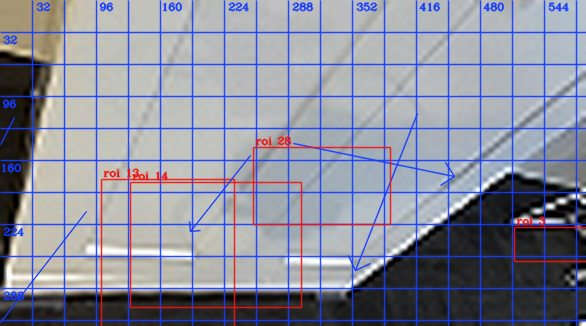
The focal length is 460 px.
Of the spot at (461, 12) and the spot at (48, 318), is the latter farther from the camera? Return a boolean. True
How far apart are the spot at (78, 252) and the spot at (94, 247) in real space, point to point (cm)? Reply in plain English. The segment joining the spot at (78, 252) and the spot at (94, 247) has a length of 2.8 centimeters.
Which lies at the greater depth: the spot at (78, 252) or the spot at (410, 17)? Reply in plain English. Depth comparison of the spot at (78, 252) and the spot at (410, 17): the farther is the spot at (78, 252).
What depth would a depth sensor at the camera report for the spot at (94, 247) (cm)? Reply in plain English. The photo places the spot at (94, 247) at a depth of 82.1 centimeters.
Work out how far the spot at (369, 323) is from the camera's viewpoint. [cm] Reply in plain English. The spot at (369, 323) sits 123.6 centimeters from the camera.
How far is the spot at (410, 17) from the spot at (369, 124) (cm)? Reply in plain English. Taking depth into account, the spot at (410, 17) and the spot at (369, 124) are 19.1 centimeters apart.
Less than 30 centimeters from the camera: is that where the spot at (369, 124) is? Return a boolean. False
